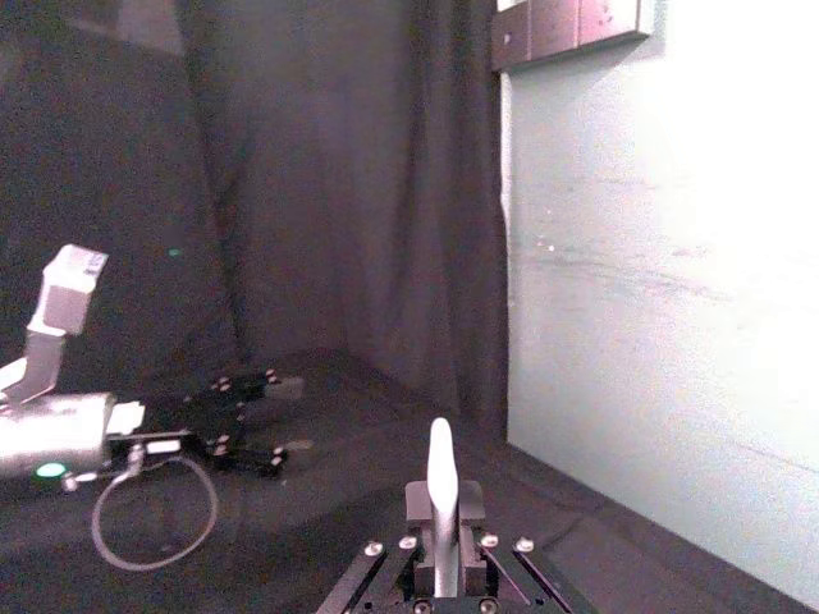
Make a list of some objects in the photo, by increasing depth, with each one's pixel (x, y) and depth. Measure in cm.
- black curtain: [100, 137], 69.3 cm
- black curtain: [352, 149], 84.3 cm

